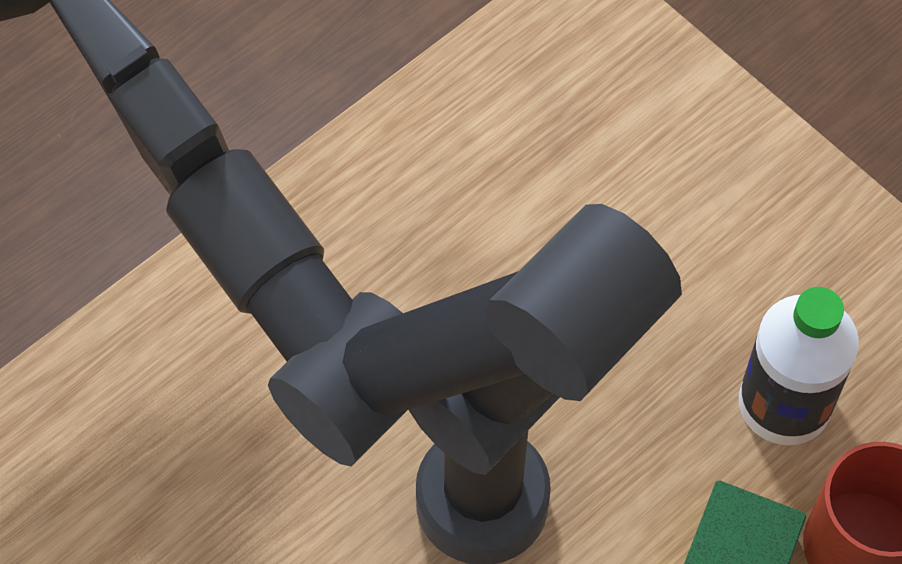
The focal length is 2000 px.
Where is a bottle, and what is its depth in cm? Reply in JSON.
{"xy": [798, 366], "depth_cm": 127.2}
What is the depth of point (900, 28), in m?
2.390
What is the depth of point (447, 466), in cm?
126.1
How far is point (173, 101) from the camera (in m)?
1.117
